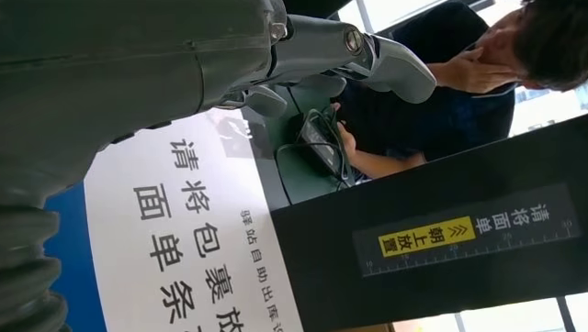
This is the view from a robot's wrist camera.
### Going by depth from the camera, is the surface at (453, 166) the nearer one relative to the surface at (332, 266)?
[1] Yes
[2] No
1

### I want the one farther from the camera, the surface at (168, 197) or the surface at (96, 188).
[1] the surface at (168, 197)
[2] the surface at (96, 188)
1

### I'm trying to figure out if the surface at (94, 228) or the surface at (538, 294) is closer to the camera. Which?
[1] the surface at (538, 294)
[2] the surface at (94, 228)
2

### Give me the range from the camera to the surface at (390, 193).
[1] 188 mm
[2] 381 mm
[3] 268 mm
2

